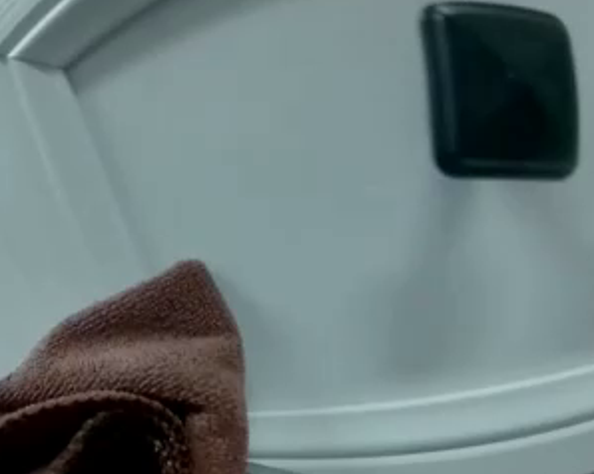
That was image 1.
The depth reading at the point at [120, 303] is 8 centimeters.
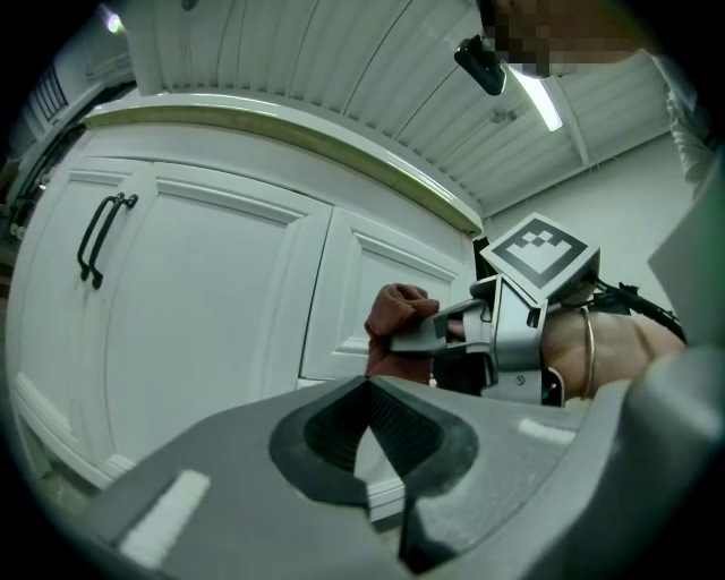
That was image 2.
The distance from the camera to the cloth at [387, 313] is 15 centimeters.
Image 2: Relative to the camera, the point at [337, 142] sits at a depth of 22 centimeters.
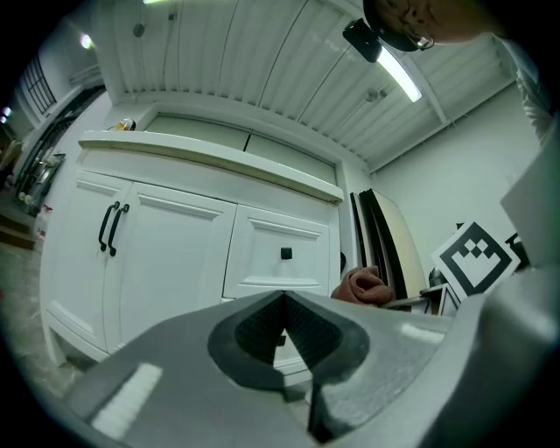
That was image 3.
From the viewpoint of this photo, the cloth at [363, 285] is 13 centimeters away.
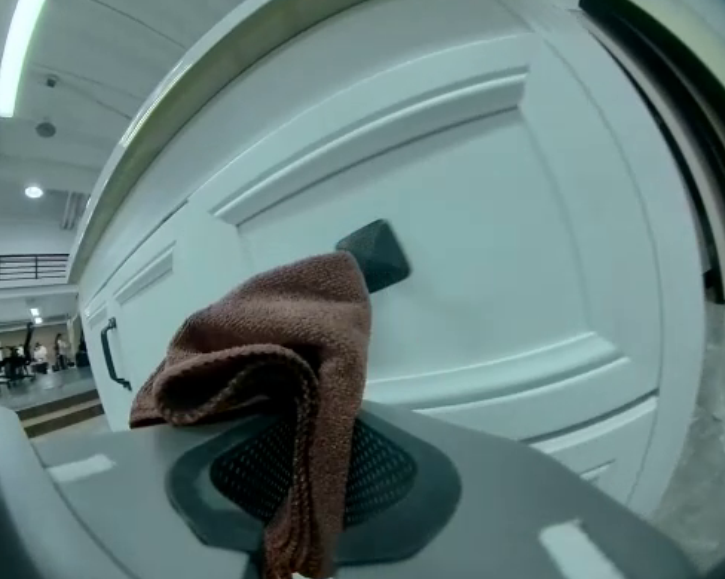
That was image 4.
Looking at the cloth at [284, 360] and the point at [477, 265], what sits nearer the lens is the cloth at [284, 360].
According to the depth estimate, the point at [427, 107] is 10 centimeters from the camera.
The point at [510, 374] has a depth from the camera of 11 centimeters.
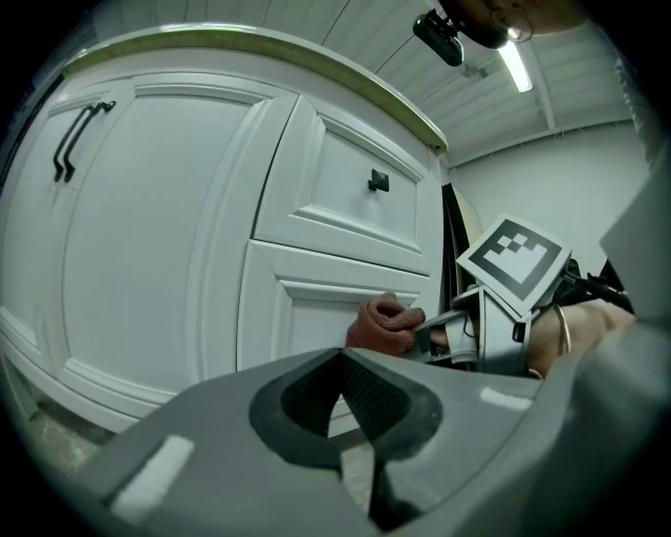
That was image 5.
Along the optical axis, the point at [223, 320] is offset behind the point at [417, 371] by 6 centimeters.
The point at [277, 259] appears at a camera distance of 15 centimeters.
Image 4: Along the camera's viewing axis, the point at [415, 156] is 11 centimeters out.
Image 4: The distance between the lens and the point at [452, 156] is 11 centimeters.
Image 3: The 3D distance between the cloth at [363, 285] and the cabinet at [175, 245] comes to 36 centimeters.
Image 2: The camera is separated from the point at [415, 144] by 176 centimeters.
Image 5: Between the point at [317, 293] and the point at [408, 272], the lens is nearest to the point at [317, 293].
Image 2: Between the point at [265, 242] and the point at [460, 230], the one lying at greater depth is the point at [460, 230].
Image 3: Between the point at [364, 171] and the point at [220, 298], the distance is 322 centimeters.
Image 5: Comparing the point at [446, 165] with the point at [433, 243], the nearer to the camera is the point at [433, 243].
